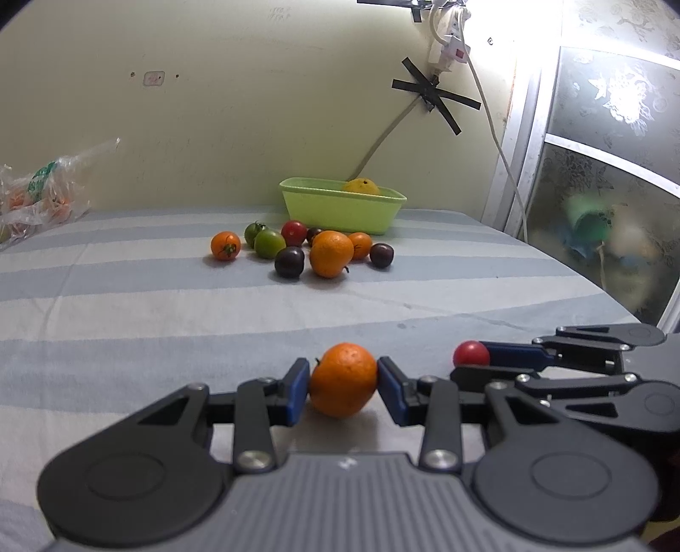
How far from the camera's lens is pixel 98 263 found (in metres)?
0.246

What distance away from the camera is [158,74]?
33.8 cm

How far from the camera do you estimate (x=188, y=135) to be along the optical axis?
41.5cm

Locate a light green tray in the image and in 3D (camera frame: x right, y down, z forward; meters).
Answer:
[340,208], at (-0.008, -0.106, 0.395)

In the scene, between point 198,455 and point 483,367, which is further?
point 483,367

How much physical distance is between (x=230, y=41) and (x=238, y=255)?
0.369 meters

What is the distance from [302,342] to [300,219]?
0.246 meters

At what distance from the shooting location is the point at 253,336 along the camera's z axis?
0.200 metres

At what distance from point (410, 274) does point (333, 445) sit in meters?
0.218

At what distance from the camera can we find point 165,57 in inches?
12.89

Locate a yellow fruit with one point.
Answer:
(361, 186)

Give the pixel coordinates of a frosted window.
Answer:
(604, 170)

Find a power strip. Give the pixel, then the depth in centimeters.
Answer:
(446, 47), 42.5 centimeters

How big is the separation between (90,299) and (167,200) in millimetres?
317

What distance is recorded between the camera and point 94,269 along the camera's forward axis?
0.233 metres

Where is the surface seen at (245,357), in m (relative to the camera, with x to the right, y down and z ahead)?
(-0.061, 0.040, 0.183)

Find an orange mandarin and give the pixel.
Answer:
(343, 379)

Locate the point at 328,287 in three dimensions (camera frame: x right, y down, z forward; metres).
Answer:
(-0.016, -0.003, 0.273)

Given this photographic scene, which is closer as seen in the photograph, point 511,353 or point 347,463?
point 347,463

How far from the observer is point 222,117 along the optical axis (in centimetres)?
42.4

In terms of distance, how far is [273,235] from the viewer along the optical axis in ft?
0.983

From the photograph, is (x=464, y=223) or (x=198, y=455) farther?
(x=464, y=223)
